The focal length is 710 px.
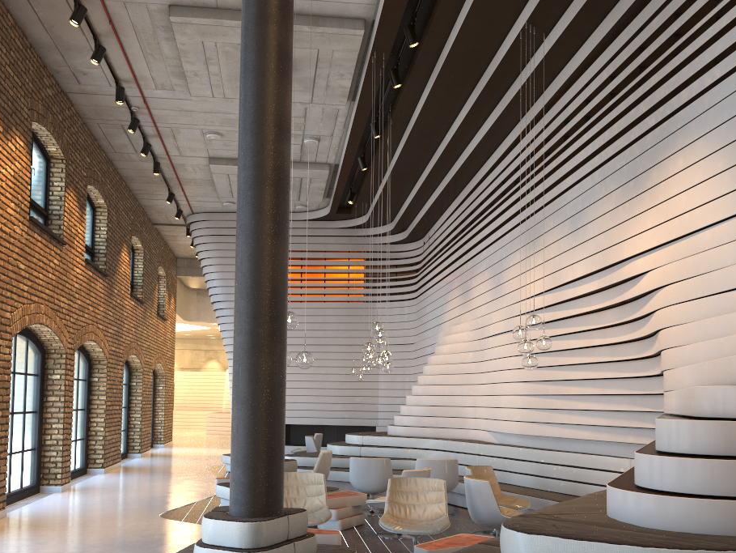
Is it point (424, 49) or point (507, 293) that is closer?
point (424, 49)

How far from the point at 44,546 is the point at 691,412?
239 inches

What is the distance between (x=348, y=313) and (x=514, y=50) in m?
9.77

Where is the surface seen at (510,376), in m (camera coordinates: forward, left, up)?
(9.95, -2.00, -1.41)

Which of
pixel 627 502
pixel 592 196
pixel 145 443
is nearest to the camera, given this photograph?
pixel 627 502

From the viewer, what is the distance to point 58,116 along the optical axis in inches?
429

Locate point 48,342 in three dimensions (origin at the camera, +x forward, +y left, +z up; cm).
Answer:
(1087, 494, -102)

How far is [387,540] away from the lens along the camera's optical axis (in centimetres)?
748

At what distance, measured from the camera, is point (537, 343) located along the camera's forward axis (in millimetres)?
7676

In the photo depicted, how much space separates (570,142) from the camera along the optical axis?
8519 mm

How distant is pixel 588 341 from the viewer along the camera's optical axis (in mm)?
8123

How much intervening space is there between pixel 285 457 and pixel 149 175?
690 centimetres

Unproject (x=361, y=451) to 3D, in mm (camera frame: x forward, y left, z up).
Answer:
(11931, 101, -2975)

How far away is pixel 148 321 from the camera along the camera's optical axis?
18.5m

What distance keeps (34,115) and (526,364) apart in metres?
7.26

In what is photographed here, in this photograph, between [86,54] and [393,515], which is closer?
[393,515]

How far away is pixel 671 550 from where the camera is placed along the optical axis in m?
2.91

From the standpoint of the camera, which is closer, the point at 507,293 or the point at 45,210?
the point at 507,293

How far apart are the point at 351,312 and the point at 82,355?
6566 mm

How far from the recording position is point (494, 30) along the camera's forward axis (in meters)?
8.62

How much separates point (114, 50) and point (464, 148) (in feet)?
17.8

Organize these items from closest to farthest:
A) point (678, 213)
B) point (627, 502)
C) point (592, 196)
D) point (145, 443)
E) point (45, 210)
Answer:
point (627, 502)
point (678, 213)
point (592, 196)
point (45, 210)
point (145, 443)

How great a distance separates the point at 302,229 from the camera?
17.9m
